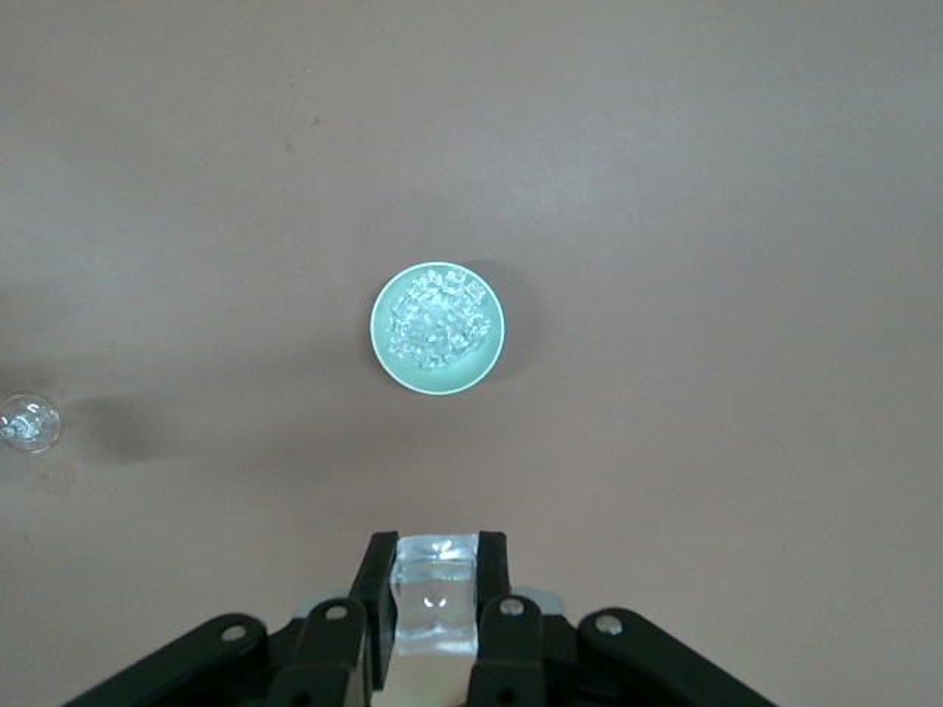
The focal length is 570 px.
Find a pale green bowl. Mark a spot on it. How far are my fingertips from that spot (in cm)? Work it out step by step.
Where the fingertips would meet: pixel (437, 563), depth ≈ 16.4 cm
Pale green bowl: pixel (453, 379), depth ≈ 59.5 cm
Forward = object depth − fingertip depth = 59.5 − 16.4 = 43.1 cm
Right of the fingertips ≈ -1.2 cm
Down from the fingertips ≈ -3.5 cm
Straight-line distance = √(forward² + right² + down²) = √(43.1² + (-1.2)² + (-3.5)²) = 43.3 cm
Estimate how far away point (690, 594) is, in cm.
68.9
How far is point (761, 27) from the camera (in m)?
0.57
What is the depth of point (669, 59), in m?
0.57
